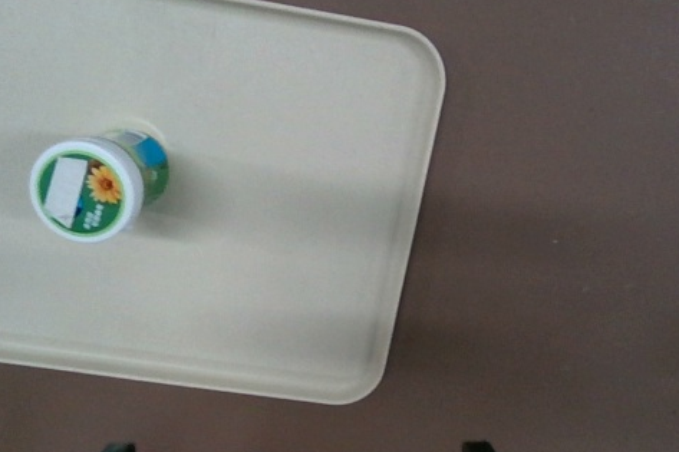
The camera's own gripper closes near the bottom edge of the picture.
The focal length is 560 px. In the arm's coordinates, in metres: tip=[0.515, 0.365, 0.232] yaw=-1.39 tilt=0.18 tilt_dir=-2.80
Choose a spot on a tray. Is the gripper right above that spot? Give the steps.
Tray: at (345, 198)
Spot straight below the gripper: (313, 228)
Offset right in the picture ≈ 0.022 m
Offset up in the picture ≈ 0.020 m
Picture right, in the arm's axes = (cos(yaw), sin(yaw)) = (cos(-1.39), sin(-1.39)) = (0.180, -0.984)
Picture up, in the arm's axes = (-sin(yaw), cos(yaw)) = (0.984, 0.180)
Move = offset right × picture right + offset up × picture up = 0.022 × (0.180, -0.984) + 0.020 × (0.984, 0.180) = (0.024, -0.018) m
Target = tip + move = (0.515, 0.365) + (0.024, -0.018) = (0.539, 0.347) m
Distance to move = √(0.024² + (-0.018)²) = 0.030 m
Lined up (within 0.02 m)? 0.030 ≥ 0.02, so no
